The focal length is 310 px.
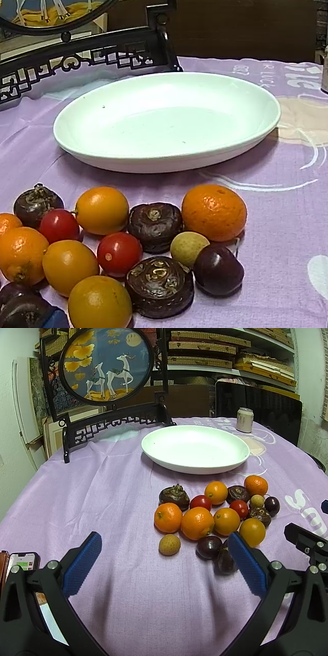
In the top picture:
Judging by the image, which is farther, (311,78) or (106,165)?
(311,78)

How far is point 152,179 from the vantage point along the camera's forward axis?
11.38 inches

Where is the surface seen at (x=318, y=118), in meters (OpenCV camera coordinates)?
(0.201, -0.067, 0.376)

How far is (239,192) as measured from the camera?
0.858ft

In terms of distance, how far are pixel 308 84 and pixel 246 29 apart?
69.4 cm

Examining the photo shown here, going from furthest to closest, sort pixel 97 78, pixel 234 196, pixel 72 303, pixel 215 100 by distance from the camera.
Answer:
pixel 97 78 > pixel 215 100 > pixel 234 196 > pixel 72 303

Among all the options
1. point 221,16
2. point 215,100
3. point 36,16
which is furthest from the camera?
point 221,16

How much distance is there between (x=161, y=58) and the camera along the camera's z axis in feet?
1.93

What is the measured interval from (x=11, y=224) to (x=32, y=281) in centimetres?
5.4

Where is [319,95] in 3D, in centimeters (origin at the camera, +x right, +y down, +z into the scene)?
(25.1, -12.3, 46.3)

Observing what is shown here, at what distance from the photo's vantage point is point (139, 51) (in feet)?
1.90

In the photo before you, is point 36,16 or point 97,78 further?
point 97,78

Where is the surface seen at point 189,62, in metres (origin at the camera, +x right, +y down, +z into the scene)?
(0.048, -0.216, 0.638)

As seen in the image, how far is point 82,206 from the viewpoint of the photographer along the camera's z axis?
0.22 metres

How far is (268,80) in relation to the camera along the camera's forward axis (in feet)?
1.72

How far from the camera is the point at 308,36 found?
102.6cm

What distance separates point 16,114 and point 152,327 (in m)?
0.46

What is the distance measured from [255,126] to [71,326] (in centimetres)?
27.8

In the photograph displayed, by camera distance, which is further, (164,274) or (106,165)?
(106,165)

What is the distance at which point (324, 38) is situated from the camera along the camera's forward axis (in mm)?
1004

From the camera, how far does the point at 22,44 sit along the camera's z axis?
1325mm

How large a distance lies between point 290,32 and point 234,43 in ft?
0.72
